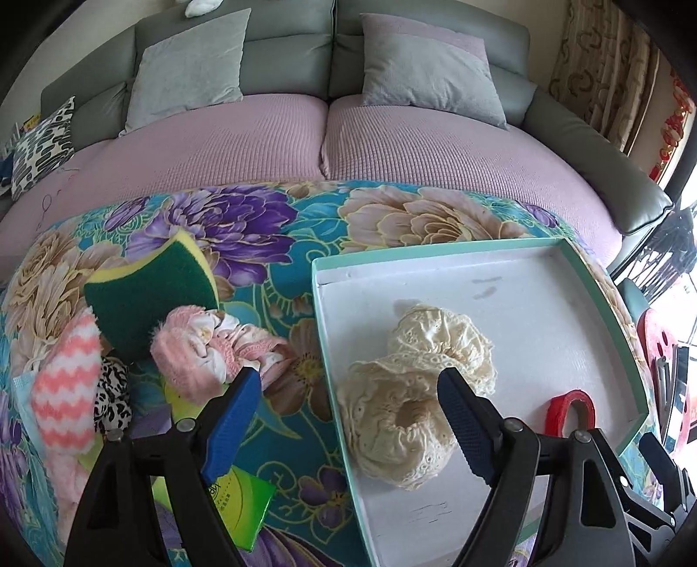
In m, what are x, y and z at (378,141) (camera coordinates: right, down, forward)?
(0.051, -0.263, 0.384)

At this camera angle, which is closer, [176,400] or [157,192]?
[176,400]

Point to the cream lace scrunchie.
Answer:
(414, 393)

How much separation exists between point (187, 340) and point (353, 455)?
10.7 cm

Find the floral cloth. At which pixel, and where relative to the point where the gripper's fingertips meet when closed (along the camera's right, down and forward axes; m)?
[305, 218], offset (-0.041, -0.114, 0.121)

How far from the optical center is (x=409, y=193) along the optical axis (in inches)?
11.52

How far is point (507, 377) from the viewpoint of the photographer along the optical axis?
17.0 centimetres

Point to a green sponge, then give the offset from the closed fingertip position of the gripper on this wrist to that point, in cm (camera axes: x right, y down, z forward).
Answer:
(148, 297), offset (-12.4, -3.7, 0.3)

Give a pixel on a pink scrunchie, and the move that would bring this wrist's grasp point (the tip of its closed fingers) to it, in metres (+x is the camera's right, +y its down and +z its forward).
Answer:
[205,349], offset (-0.070, -0.010, -0.012)

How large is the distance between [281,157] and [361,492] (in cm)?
40.7

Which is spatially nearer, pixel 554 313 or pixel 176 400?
pixel 176 400

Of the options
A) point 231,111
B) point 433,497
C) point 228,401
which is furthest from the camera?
point 231,111

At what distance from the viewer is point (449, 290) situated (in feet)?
0.69

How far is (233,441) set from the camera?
0.08m

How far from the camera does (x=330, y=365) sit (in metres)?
0.17

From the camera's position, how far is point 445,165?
0.36m

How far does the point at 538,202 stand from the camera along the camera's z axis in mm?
354

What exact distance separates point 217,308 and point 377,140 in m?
0.38

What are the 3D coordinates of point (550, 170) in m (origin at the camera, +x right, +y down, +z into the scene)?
(0.456, -0.292, 0.418)

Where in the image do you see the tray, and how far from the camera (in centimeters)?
(436, 257), 21.2 centimeters

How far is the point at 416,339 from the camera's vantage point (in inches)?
6.13

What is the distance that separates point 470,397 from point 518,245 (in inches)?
8.04
